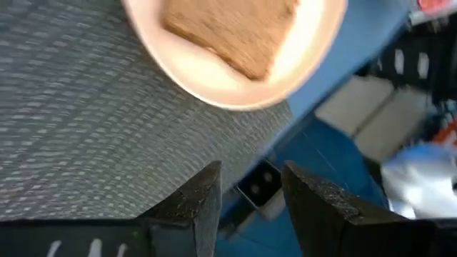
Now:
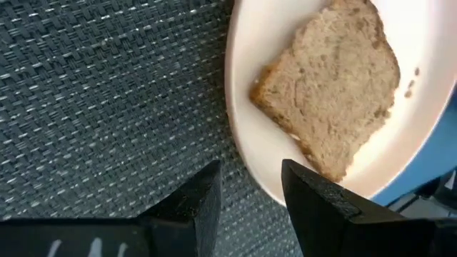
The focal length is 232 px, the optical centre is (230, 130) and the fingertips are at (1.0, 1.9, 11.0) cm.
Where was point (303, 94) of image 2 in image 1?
[207, 12]
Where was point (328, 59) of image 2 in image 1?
out of view
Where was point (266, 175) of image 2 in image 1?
[203, 89]
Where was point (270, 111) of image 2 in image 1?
[181, 33]
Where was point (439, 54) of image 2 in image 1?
out of view
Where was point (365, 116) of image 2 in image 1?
[272, 19]
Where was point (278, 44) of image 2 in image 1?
out of view
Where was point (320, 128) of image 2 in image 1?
[233, 38]
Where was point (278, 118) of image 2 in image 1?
[190, 36]
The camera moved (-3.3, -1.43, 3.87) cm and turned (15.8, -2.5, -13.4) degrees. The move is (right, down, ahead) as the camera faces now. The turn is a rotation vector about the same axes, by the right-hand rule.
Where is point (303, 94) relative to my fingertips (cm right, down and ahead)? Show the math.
Match in image 1: (207, 12)
Lens distortion: small
With the camera's turn undone = (207, 12) rotated by (-15.8, 2.5, 13.4) degrees = (237, 83)
Shift in x = 237 − 303 = -66 px
Pixels from centre = 237 − 230 = 7 px
Depth = (focal length × move right − pixels from centre × move ahead) / shift = (232 × (-3.3) − 7 × 3.87) / (-66) = (-765.6 − 27.09) / (-66) = -792.69 / (-66) = 12.0 cm
Right of the camera = (x − centre x) × depth / focal length = (303 − 230) × 12.0 / 232 = 3.8 cm
Down from the camera = (y − centre y) × depth / focal length = (94 − 130) × 12.0 / 232 = -1.9 cm
From the fingertips = (right, down, depth) − fingertips = (3.8, -1.9, 12.0) − (1.0, 1.9, 11.0) = (2.8, -3.8, 1.0) cm
Between the fingers? no
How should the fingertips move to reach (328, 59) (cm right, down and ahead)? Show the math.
Match in image 1: out of view, so can't triangulate
Estimated depth ≈ 11.9 cm
Right of the camera = (x − centre x) × depth / focal length = (328 − 230) × 11.9 / 232 = 5.0 cm
Down from the camera = (y − centre y) × depth / focal length = (59 − 130) × 11.9 / 232 = -3.6 cm
From the fingertips = (right, down, depth) − fingertips = (5.0, -3.6, 11.9) − (1.0, 1.9, 11.0) = (4.0, -5.5, 0.9) cm
Between the fingers? no
